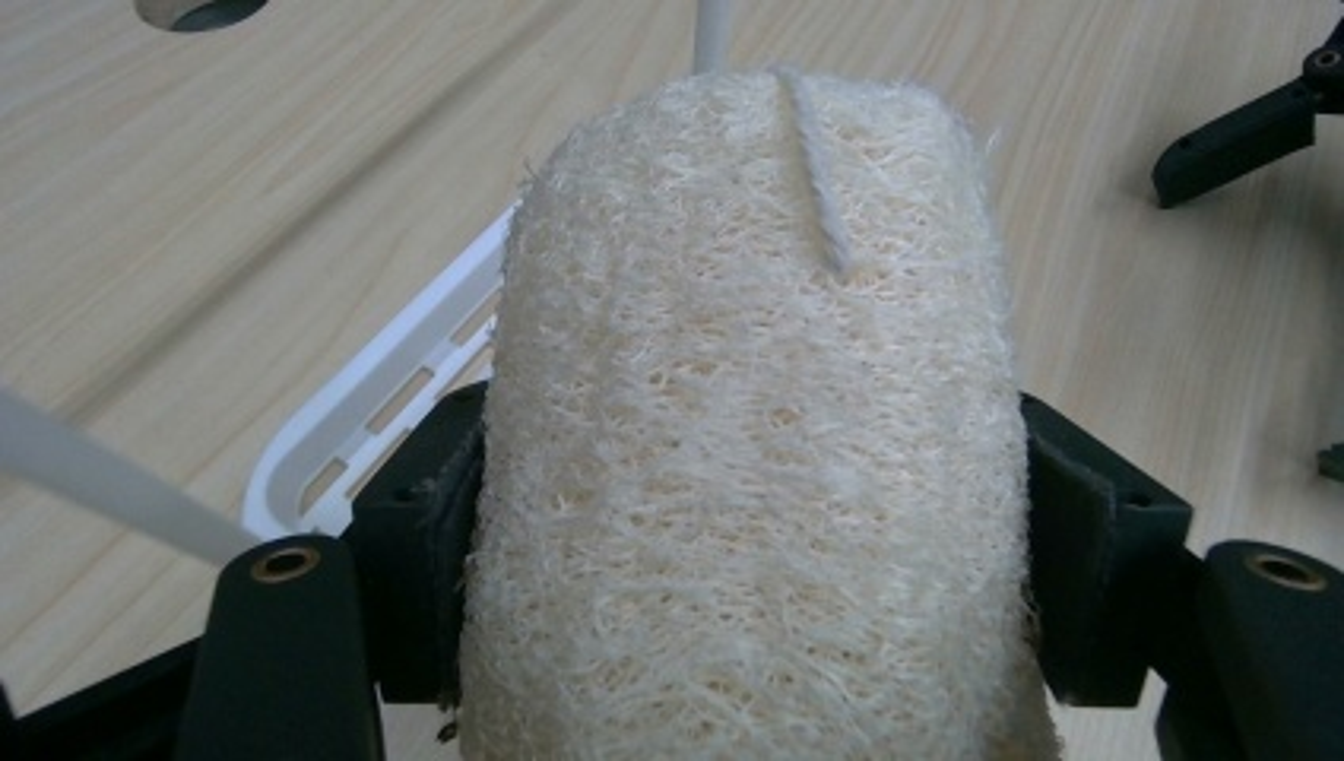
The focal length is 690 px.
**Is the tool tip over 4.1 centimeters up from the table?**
Yes.

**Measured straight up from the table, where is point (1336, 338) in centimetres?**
0.0 centimeters.

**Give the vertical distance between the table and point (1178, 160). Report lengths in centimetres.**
1.9 centimeters.

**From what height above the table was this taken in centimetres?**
16.8 centimeters.

